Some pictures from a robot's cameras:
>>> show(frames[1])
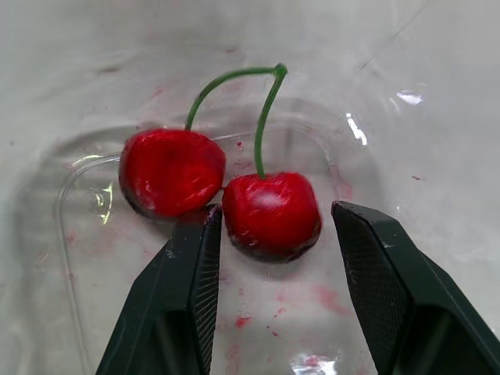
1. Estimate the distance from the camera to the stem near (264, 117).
approximately 108 mm
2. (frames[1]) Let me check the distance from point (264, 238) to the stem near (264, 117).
approximately 43 mm
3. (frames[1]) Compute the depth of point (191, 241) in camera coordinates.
approximately 78 mm
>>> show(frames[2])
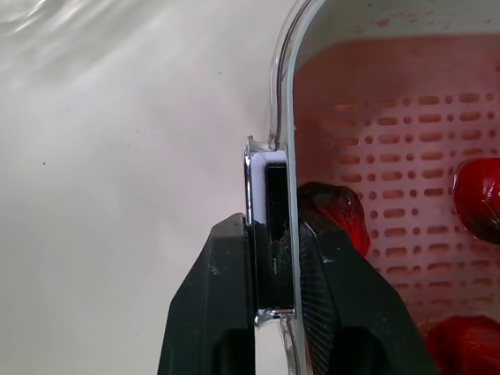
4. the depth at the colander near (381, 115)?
approximately 148 mm
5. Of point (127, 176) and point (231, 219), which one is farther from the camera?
point (127, 176)
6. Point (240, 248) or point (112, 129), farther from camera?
point (112, 129)
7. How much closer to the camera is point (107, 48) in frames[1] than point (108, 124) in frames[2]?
43 mm
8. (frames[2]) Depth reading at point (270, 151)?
approximately 85 mm
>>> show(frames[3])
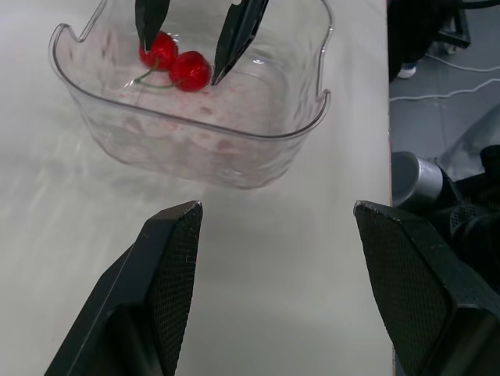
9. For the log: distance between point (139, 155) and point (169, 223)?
approximately 154 mm
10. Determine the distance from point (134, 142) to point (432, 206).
approximately 370 mm
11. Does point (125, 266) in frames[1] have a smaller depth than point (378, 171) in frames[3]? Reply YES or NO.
YES
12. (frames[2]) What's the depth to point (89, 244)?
approximately 150 mm
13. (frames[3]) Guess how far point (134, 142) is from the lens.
approximately 218 mm
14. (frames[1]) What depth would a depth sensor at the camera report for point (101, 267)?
approximately 101 mm
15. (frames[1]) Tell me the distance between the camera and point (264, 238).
approximately 94 mm
